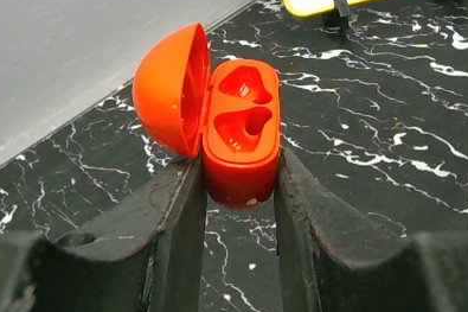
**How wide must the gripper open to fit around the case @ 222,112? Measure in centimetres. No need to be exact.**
The case @ 222,112: about 5 cm.

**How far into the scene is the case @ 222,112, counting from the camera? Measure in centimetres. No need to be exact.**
Depth: 13 cm.

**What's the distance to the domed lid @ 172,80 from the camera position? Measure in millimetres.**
It's 116 mm away.

